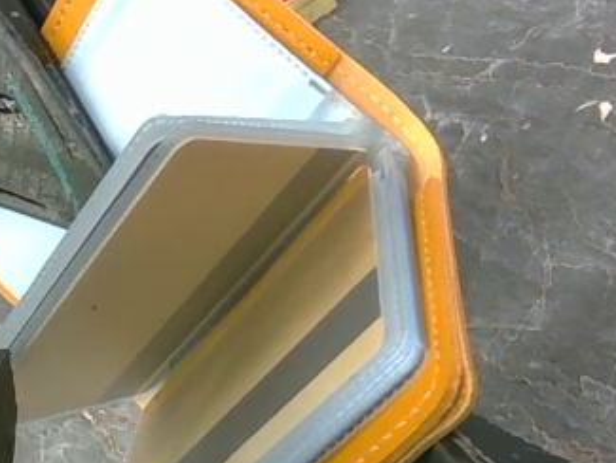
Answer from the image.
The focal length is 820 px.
Estimate the true distance between the surface at (550, 27) and the surface at (42, 240). Answer: They're about 23.4 cm apart.
I want to know how far the surface at (338, 391) is from the camera. Answer: Roughly 11.4 cm from the viewpoint.
which is nearer, the surface at (82, 317) or the surface at (42, 240) Answer: The closer one is the surface at (82, 317).
i need the depth for the surface at (326, 16) Answer: About 40.4 cm.
